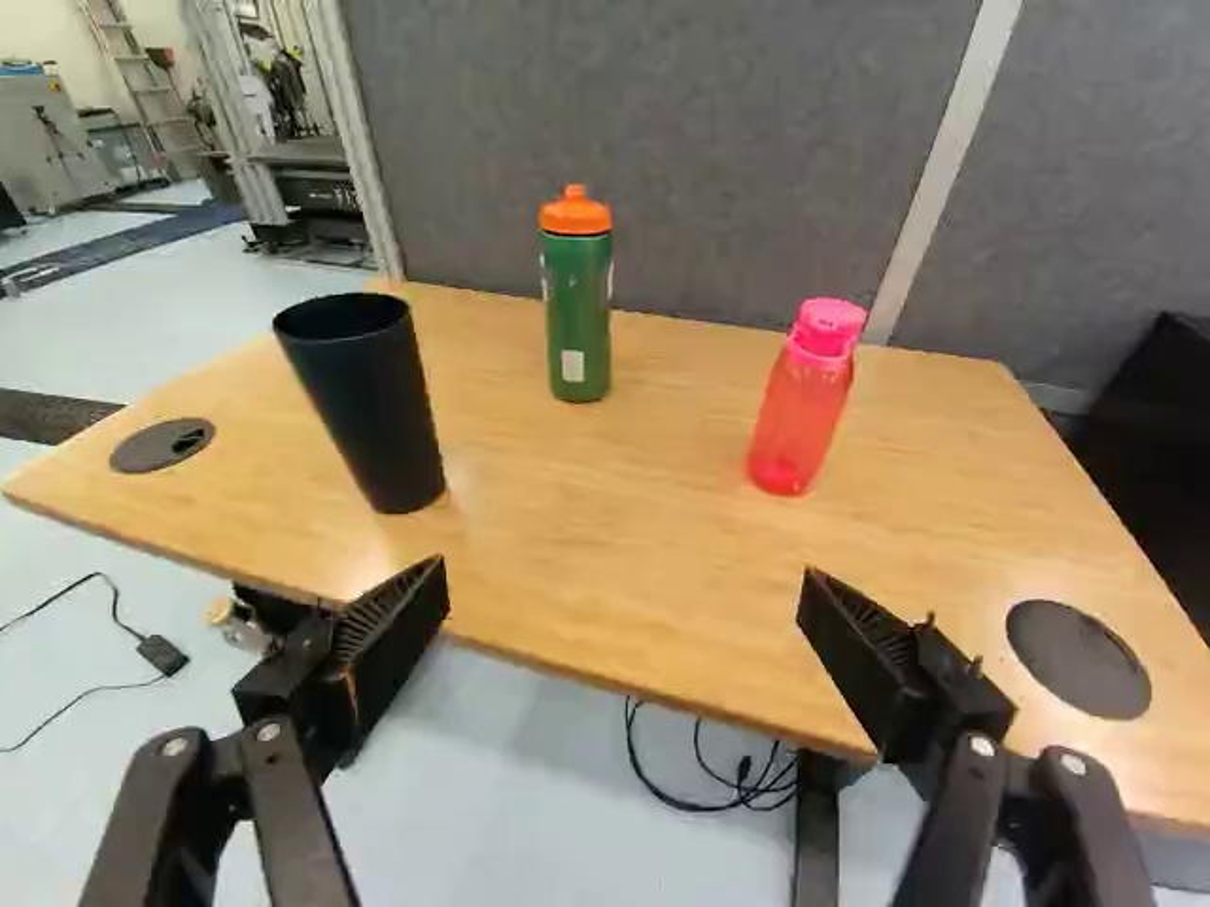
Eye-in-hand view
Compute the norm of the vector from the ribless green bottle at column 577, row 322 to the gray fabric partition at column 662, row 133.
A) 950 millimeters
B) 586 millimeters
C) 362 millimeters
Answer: C)
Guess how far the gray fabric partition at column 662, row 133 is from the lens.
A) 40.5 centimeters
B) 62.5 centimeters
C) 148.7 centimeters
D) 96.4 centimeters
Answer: B)
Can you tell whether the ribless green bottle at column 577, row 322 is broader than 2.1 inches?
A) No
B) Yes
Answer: B)
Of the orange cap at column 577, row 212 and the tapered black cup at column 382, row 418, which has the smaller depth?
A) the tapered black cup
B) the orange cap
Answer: A)
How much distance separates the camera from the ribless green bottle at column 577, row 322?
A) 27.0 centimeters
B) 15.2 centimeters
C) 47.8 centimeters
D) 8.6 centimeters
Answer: C)
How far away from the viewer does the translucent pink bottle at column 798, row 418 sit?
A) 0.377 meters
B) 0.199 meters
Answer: A)
